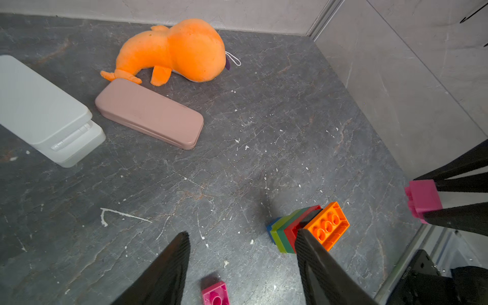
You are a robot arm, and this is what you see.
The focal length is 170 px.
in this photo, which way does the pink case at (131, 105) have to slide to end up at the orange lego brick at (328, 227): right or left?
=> Right.
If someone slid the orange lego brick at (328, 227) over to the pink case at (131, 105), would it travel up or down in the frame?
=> Up.
